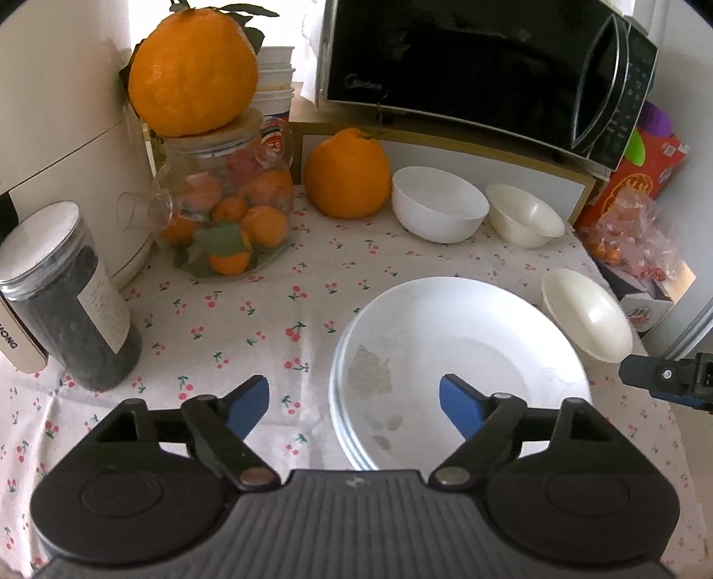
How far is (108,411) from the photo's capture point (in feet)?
0.587

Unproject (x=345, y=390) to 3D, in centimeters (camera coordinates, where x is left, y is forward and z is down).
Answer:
(0.6, 18.2, 5.0)

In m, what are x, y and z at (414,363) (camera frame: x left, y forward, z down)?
(-0.043, 0.235, 0.045)

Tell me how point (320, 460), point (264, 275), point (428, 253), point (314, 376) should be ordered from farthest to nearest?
1. point (428, 253)
2. point (264, 275)
3. point (314, 376)
4. point (320, 460)

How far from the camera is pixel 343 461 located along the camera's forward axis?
7.45 inches

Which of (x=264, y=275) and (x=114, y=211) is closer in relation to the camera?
(x=114, y=211)

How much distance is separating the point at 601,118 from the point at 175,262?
55.2 cm

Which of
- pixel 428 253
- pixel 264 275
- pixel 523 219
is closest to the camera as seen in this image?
pixel 264 275

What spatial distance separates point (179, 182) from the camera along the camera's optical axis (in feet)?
0.713

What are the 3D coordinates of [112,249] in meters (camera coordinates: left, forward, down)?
(0.193, 0.210, -0.041)

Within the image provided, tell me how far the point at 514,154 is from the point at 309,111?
298 mm

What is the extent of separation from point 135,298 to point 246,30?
24.7cm

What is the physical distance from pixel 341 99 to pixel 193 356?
11.31 inches

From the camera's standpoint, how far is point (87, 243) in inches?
5.75

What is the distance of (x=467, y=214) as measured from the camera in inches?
14.48

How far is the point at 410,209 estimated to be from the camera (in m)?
0.323

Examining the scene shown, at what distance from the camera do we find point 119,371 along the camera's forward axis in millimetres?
193

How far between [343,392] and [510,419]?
11.2 cm

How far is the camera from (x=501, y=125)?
13.21 inches

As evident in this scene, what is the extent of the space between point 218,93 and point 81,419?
0.247 meters

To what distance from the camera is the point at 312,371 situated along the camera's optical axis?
0.752 feet

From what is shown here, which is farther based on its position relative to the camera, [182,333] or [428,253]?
[428,253]

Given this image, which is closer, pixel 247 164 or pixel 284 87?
pixel 247 164
